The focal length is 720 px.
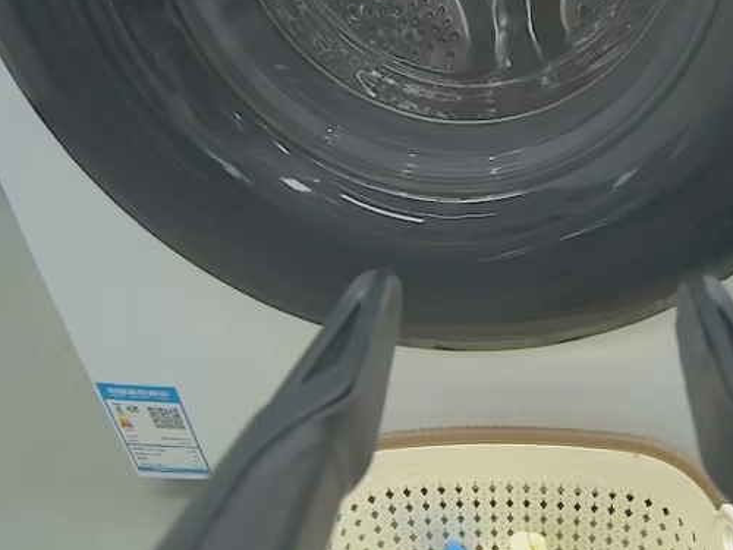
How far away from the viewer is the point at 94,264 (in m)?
0.536

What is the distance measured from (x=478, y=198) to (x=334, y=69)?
4.59 inches

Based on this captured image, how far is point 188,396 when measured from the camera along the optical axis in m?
0.603

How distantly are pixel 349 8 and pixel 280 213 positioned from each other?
12.8 cm

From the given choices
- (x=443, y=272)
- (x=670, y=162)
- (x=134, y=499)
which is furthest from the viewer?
(x=134, y=499)

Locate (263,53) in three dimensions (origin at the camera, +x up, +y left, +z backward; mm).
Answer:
(129, 60, -435)

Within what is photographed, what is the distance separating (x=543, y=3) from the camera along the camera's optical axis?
39.9cm

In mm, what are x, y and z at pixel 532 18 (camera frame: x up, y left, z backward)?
(150, -95, -406)

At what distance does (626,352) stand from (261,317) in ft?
0.824

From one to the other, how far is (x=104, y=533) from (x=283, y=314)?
282 mm

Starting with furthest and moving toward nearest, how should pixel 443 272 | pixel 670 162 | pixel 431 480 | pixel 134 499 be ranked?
pixel 134 499 → pixel 431 480 → pixel 443 272 → pixel 670 162

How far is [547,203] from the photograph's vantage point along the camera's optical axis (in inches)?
16.01

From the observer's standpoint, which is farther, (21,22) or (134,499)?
(134,499)

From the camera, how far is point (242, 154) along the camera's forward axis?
44.7 cm

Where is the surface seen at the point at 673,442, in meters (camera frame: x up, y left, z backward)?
(-0.128, -0.227, -0.526)

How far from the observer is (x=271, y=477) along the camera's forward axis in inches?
3.21

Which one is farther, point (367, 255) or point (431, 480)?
point (431, 480)

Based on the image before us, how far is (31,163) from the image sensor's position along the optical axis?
19.45 inches

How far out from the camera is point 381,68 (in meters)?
0.442

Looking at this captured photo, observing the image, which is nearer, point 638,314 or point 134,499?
point 638,314

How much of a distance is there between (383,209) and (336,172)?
0.038 metres

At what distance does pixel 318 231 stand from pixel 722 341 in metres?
0.374

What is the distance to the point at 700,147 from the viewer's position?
350 mm
